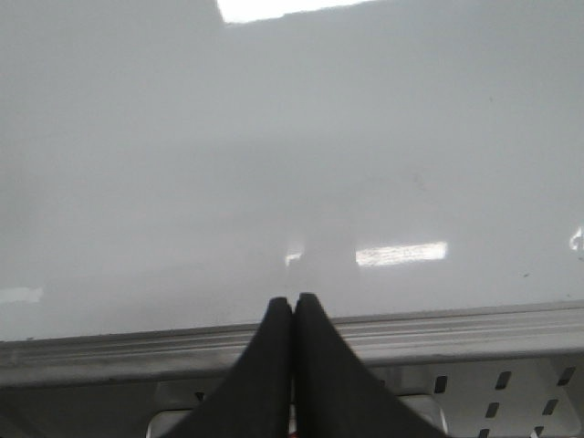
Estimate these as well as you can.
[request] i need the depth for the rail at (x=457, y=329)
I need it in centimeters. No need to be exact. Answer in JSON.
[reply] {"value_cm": 17}
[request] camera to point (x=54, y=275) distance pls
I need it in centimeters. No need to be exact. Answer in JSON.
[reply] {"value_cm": 20}
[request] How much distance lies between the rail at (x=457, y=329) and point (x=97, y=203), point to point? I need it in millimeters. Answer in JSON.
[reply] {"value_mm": 159}
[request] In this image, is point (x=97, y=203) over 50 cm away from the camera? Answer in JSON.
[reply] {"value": false}
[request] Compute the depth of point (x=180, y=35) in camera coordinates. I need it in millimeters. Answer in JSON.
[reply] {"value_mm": 191}
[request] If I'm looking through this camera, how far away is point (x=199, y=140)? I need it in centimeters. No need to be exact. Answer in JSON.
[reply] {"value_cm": 19}
